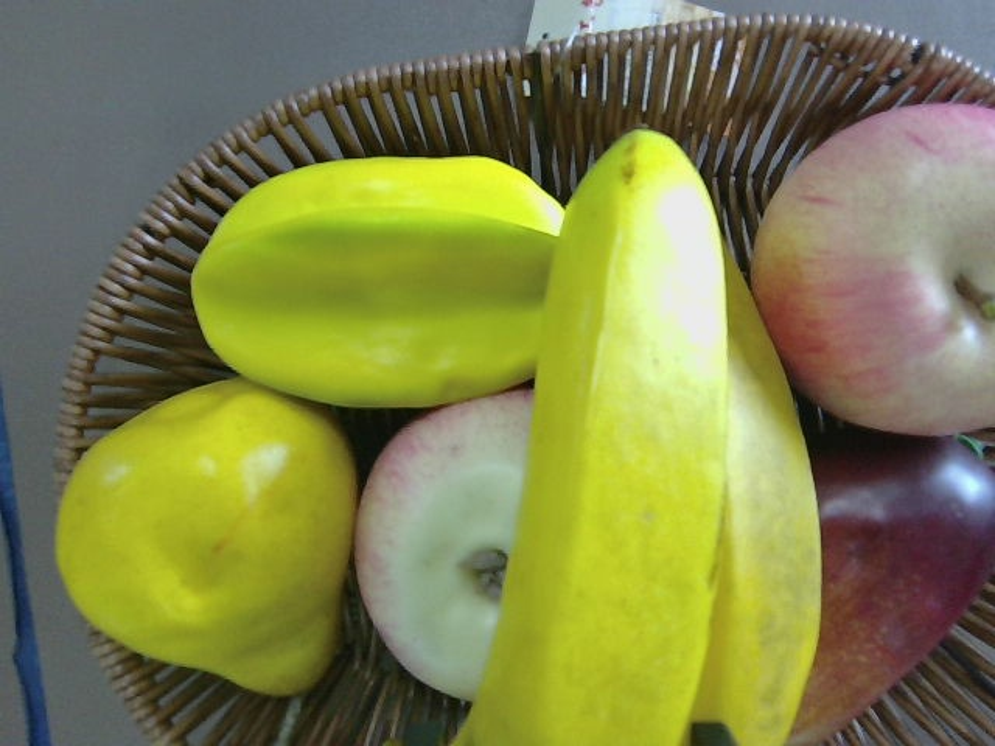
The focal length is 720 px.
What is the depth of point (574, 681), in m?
0.127
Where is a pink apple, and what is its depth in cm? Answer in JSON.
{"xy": [876, 247], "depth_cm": 16.1}
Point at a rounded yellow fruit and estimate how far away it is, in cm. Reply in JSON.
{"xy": [209, 512], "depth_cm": 15.8}
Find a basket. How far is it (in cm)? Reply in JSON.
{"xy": [751, 89], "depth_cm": 20.8}
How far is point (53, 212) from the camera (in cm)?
24.1
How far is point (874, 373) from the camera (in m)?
0.166
